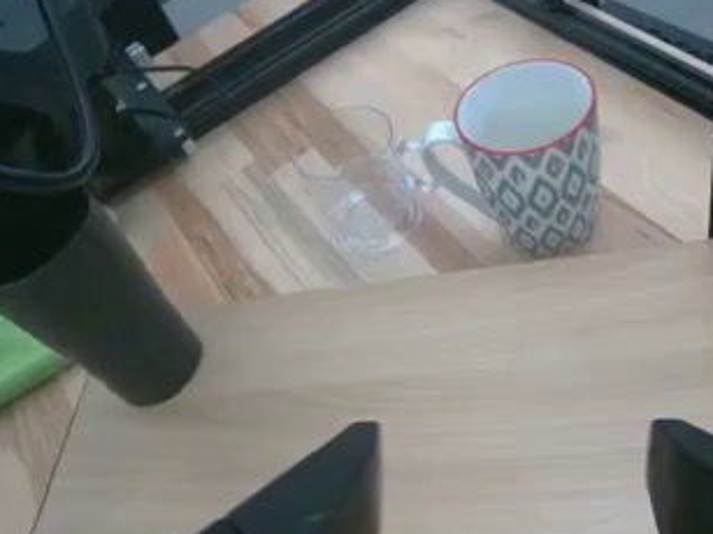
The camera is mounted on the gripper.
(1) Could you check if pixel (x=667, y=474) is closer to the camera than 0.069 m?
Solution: nope
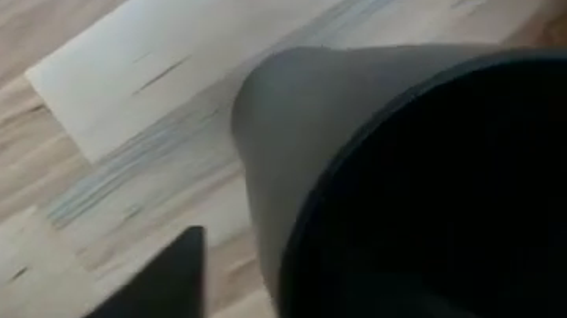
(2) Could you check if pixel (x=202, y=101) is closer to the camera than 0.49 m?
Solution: yep
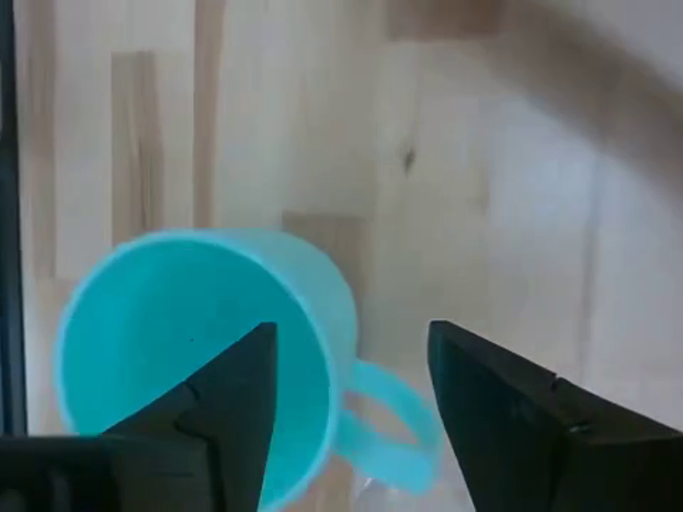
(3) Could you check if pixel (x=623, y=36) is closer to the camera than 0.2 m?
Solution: yep
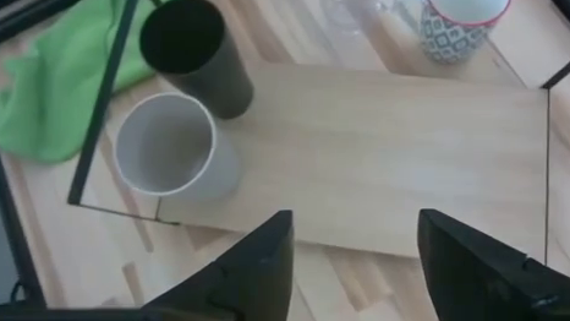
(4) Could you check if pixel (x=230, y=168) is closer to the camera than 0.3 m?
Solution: nope
